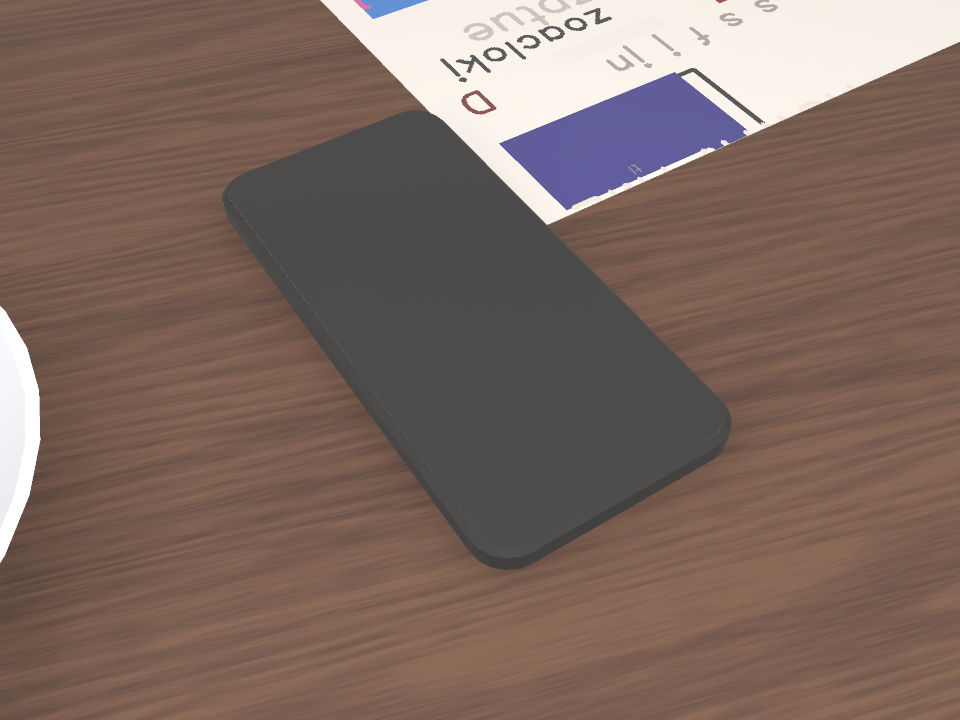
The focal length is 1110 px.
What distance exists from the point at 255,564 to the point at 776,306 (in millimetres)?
147

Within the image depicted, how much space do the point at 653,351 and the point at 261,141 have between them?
5.56 inches

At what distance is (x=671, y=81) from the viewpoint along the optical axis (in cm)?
35.4

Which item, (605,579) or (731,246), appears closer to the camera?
(605,579)

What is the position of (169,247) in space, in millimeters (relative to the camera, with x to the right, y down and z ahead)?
(-85, -31, 306)

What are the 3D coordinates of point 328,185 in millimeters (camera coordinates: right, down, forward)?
(-42, -49, 310)

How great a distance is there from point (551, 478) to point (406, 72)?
16.7 cm

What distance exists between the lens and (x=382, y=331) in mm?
274

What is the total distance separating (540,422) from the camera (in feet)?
0.839

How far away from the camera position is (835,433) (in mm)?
264

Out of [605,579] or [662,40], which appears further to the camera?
[662,40]

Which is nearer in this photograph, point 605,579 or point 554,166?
point 605,579

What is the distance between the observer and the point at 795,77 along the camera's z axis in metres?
0.355

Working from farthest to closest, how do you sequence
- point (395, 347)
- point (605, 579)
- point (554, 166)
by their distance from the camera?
1. point (554, 166)
2. point (395, 347)
3. point (605, 579)

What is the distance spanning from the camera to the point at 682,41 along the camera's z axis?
36.8 centimetres

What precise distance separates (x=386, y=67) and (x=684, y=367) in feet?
0.509

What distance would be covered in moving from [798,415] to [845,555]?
3.9 centimetres

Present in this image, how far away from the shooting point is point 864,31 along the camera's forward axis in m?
0.371

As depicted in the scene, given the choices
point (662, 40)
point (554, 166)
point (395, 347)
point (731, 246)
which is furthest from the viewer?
point (662, 40)

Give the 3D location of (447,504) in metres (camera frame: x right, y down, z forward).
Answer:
(-0.007, 0.032, 0.243)

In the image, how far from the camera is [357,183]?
0.310m

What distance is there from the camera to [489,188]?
1.012ft
